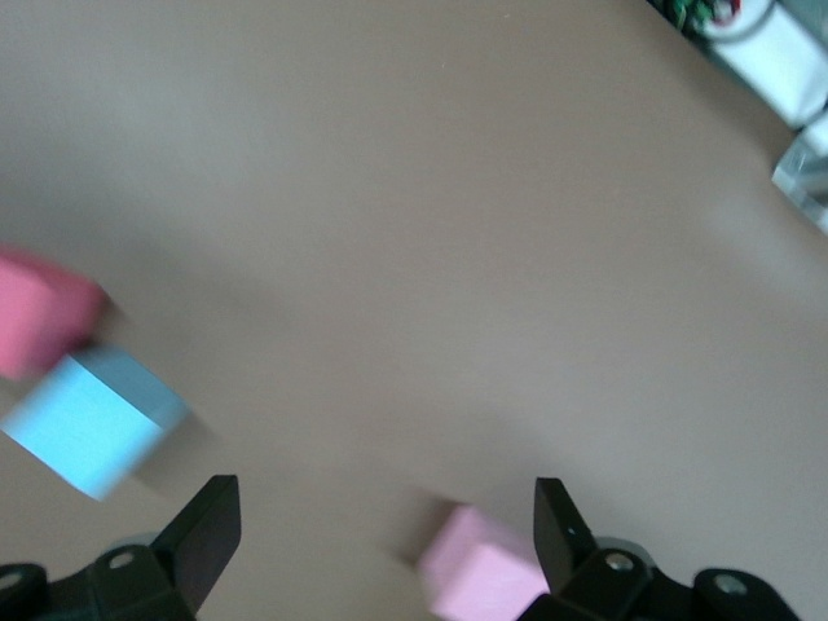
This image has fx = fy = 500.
**How much further along its pointing direction must the tool tip go to reach the level of the light blue block near x=83, y=419?
1) 0.018 m
2) 0.069 m
3) 0.035 m
4) 0.137 m**
4

**From the wrist cam's point of view, where is the pink block near x=479, y=576 relative to the gripper's aim, horizontally and vertically?
1) 0.052 m to the right; 0.129 m up
2) 0.052 m to the left; 0.129 m up
3) 0.052 m to the right; 0.129 m down
4) 0.052 m to the left; 0.129 m down**
3

**Along the approach axis only, how far from the fingertips to the pink block near x=479, y=576?
1) 0.105 m
2) 0.164 m**
2

**Say whether the light blue block near x=83, y=419 is left of the gripper.
1) Yes
2) No**
1

